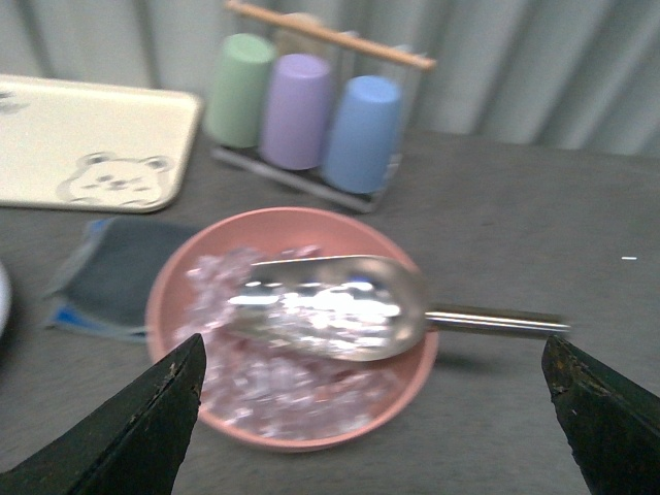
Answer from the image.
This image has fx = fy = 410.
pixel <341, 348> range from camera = 0.291m
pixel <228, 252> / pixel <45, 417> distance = 0.180m
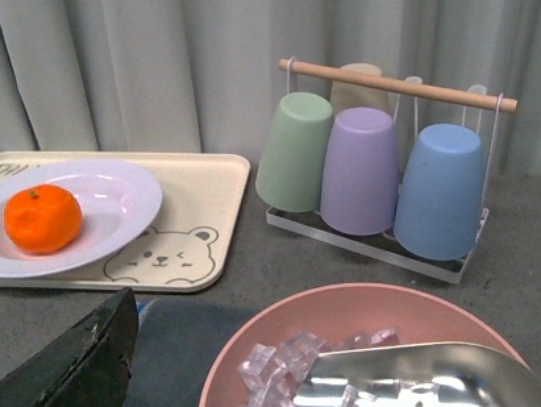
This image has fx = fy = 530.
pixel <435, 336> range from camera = 0.369m
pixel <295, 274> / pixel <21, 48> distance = 0.447m
